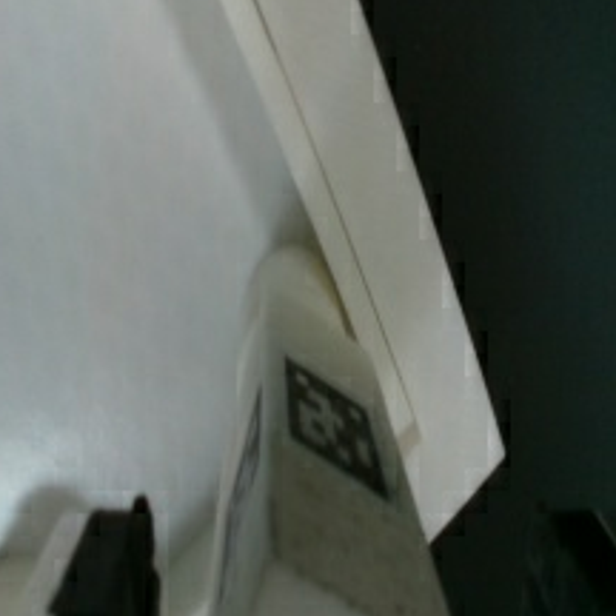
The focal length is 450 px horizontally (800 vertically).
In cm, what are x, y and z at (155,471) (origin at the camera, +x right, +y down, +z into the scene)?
(-5.3, 3.2, 15.6)

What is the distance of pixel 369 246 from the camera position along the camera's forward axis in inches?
4.74

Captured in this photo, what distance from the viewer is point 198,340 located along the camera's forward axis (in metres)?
0.15

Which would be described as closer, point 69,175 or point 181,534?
point 69,175

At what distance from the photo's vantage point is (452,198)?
0.15m

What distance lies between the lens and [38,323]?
0.14m

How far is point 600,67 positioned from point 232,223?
0.12 meters

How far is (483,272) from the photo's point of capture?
0.16 meters

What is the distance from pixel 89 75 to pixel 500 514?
168 mm

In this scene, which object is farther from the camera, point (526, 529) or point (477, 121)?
point (526, 529)

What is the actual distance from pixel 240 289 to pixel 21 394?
73mm

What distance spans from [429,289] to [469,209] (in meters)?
0.04

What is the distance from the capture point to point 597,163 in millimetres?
153

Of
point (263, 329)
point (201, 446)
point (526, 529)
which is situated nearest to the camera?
point (263, 329)

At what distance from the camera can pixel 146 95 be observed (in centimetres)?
13.1

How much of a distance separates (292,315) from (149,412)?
0.207 feet

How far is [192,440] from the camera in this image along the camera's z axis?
156 mm

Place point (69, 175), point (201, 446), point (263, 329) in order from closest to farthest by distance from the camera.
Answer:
point (263, 329) → point (69, 175) → point (201, 446)

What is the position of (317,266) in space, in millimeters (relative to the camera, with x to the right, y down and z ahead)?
(3, -7, 140)

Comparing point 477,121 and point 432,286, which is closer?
point 432,286

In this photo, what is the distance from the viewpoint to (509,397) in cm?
16.7

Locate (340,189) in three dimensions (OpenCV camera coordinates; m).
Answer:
(0.009, -0.017, 0.116)

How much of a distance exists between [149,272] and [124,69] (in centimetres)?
3.5
